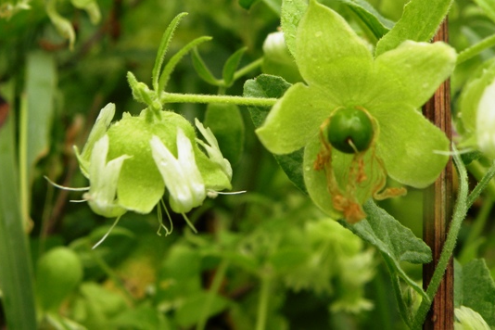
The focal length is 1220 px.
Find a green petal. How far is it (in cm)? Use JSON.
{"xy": [333, 56], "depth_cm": 16.3}
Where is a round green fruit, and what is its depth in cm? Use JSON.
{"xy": [350, 130], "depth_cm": 16.1}
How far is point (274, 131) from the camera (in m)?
0.160
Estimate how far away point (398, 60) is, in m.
0.159
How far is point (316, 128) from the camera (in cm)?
16.6
